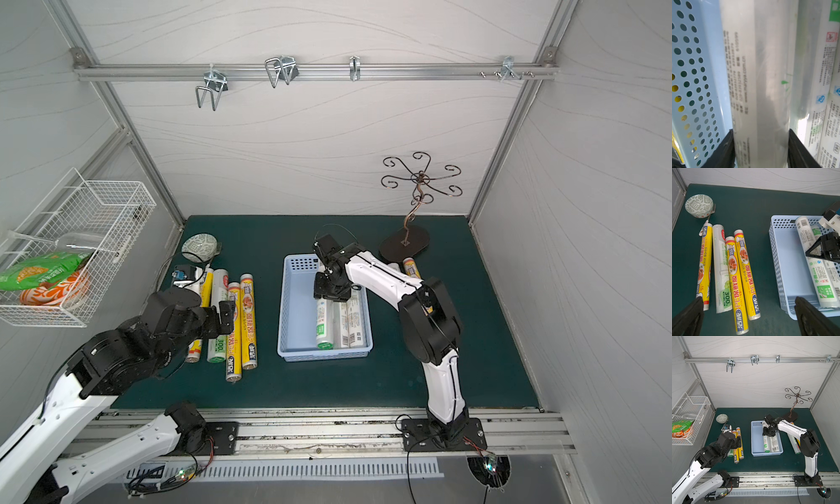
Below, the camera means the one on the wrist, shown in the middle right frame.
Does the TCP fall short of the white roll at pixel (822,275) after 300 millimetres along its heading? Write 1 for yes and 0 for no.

0

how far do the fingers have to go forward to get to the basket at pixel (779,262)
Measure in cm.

19.4 centimetres.

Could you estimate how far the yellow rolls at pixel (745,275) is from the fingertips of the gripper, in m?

0.233 metres.

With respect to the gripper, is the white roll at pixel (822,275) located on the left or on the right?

Right.

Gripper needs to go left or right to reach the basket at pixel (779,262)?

Right.

